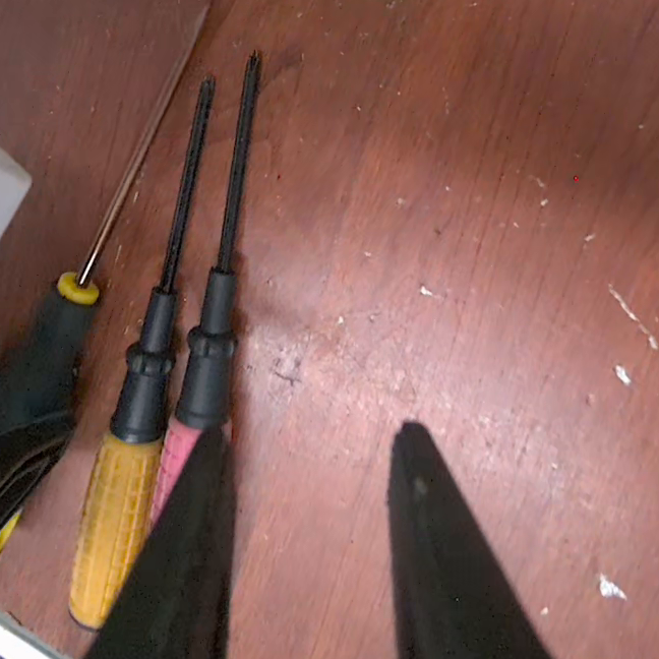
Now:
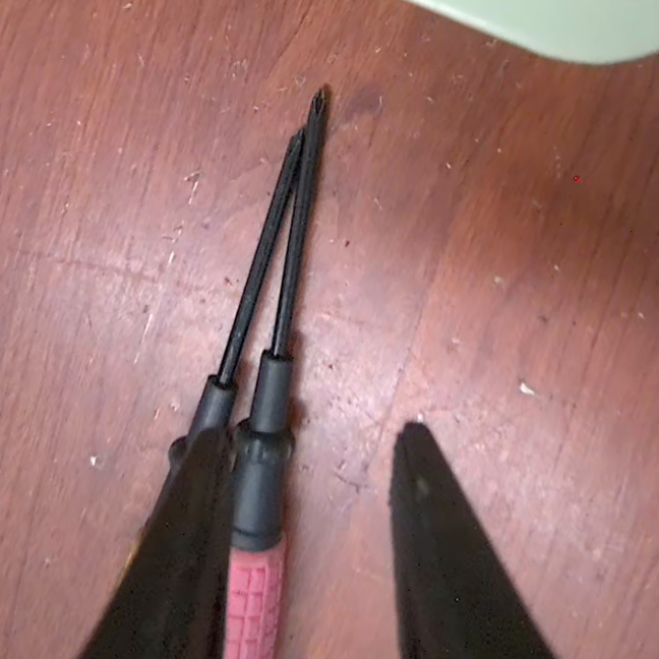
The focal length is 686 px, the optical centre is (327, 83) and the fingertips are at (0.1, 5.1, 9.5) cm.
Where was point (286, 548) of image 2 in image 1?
[233, 433]
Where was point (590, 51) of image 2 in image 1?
out of view
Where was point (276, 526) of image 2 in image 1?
[224, 411]
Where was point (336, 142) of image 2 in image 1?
[267, 94]
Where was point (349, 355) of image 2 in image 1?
[282, 270]
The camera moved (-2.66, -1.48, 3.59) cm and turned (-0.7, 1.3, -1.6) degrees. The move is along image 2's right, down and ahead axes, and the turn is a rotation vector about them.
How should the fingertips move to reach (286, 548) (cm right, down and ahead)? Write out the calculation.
Match in image 1: (233, 433)
Lens distortion: small
Corrected for the turn = (233, 433) rotated by (0.7, -1.3, 1.6) degrees = (208, 421)
Shift in y = 421 − 548 = -127 px
Pixels from centre = 421 − 83 = 338 px
Depth = (focal length × move down − pixels from centre × move ahead) ÷ shift = (686 × (-1.48) − 338 × 3.59) ÷ (-127) = (-1015.28 − 1213.42) ÷ (-127) = -2228.7 ÷ (-127) = 17.5 cm
Right of the camera ≈ -1.1 cm
Down from the camera ≈ 11.0 cm
Offset = (right, down, depth) − fingertips = (-1.1, 11.0, 17.5) − (0.1, 5.1, 9.5) = (-1.2, 5.9, 8.0) cm
Would the fingertips close on that exact spot? no
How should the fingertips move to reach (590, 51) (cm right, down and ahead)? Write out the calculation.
Match in image 1: out of view, so can't triangulate
Depth by eye ≈ 9.9 cm
Right of the camera = (x − centre x) × depth ÷ focal length = (590 − 327) × 9.9 ÷ 686 = 3.8 cm
Down from the camera = (y − centre y) × depth ÷ focal length = (51 − 83) × 9.9 ÷ 686 = -0.5 cm
Offset = (right, down, depth) − fingertips = (3.8, -0.5, 9.9) − (0.1, 5.1, 9.5) = (3.7, -5.6, 0.4) cm
Would the fingertips close on that exact spot? no
